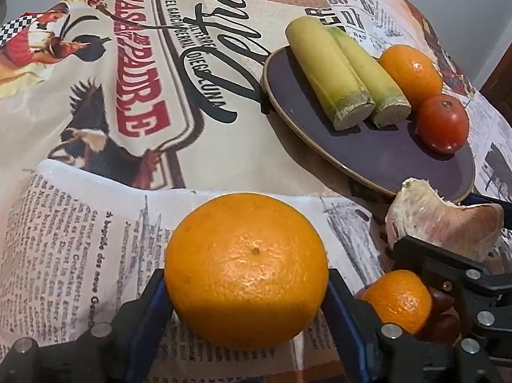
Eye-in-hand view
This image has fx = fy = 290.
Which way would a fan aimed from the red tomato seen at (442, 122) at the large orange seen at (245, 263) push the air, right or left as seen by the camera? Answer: left
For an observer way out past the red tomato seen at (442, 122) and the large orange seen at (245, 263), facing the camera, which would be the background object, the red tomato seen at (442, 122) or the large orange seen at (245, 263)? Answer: the large orange
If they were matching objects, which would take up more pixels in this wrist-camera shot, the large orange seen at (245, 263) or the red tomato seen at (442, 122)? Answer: the large orange
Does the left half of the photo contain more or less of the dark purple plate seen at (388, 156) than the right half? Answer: less
